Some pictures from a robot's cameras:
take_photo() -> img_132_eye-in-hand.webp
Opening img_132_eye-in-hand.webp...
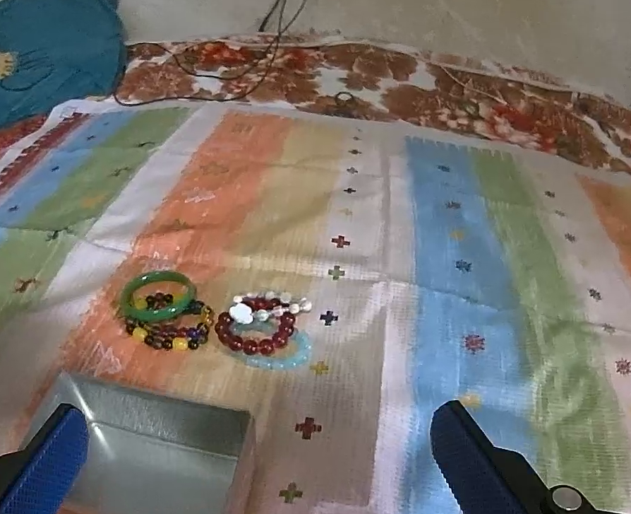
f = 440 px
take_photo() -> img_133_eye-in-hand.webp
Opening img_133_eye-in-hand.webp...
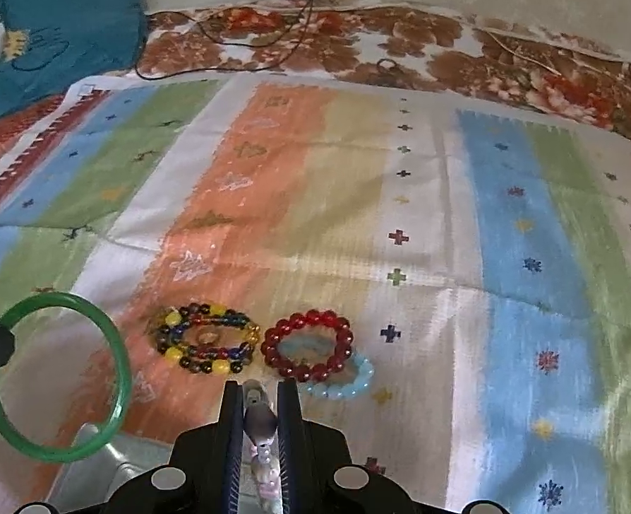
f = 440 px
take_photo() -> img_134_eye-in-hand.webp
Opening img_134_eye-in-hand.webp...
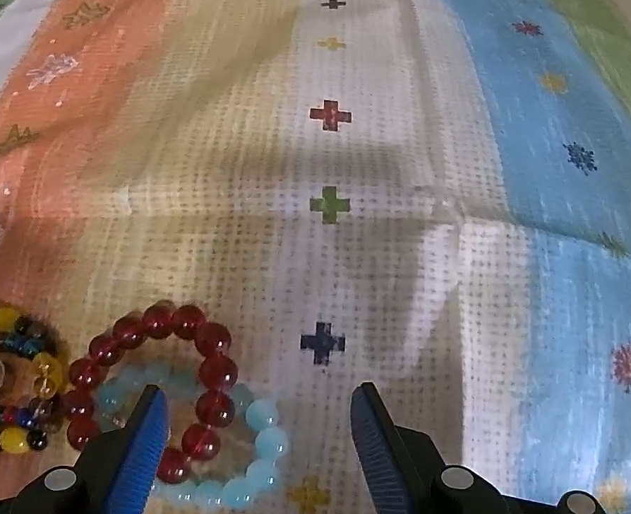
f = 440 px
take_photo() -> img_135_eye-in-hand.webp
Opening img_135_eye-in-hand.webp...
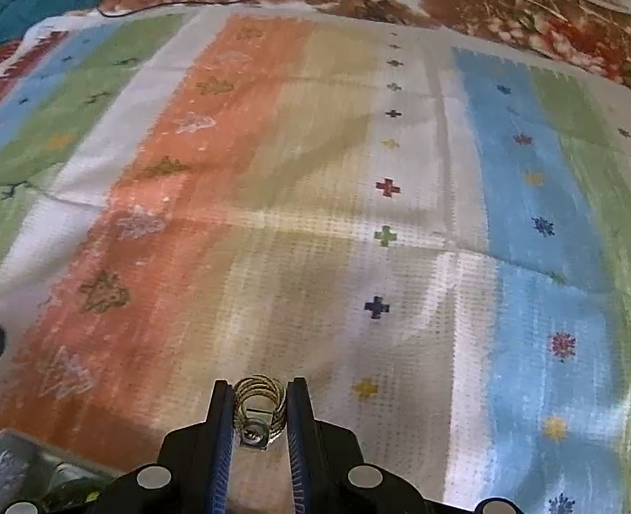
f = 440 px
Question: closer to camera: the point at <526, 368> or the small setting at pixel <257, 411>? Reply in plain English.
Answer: The small setting at pixel <257, 411> is closest.

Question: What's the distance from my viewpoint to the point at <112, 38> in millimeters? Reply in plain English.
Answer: Roughly 546 mm.

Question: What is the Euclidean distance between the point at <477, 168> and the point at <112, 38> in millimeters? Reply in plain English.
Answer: Approximately 539 mm.

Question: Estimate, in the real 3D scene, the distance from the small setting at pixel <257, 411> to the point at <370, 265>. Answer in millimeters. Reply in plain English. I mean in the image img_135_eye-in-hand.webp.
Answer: They're about 197 mm apart.

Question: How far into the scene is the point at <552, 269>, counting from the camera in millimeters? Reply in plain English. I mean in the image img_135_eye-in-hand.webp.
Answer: It's 312 mm away.

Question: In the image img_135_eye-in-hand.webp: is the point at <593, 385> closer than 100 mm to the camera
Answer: no

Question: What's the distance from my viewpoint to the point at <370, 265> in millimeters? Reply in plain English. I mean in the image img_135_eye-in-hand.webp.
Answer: Roughly 302 mm.

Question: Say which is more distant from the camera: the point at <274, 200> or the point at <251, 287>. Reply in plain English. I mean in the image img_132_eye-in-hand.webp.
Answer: The farther one is the point at <274, 200>.

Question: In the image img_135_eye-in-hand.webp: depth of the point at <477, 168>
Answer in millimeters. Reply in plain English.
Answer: I'd say 376 mm.

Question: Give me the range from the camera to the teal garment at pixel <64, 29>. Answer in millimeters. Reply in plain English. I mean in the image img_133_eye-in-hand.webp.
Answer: That's 764 mm.

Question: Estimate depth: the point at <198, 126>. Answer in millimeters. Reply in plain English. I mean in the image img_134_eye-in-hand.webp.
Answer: Depth: 206 mm.

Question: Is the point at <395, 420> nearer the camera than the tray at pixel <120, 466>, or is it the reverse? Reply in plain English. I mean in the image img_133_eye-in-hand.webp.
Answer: The tray at pixel <120, 466> is the nearer one.

